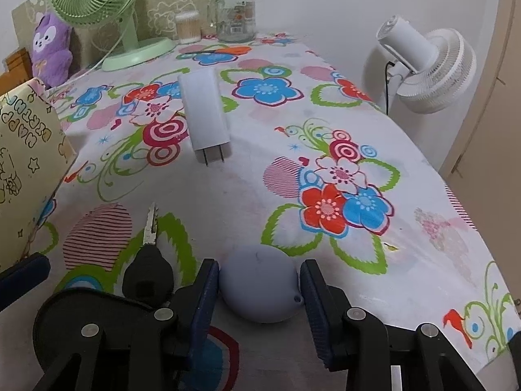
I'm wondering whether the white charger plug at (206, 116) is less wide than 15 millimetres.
nope
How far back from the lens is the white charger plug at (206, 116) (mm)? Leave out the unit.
164
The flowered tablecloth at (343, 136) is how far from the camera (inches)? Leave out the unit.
8.3
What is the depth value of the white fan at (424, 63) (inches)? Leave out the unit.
18.2
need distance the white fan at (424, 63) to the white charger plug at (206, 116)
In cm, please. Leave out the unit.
62.4
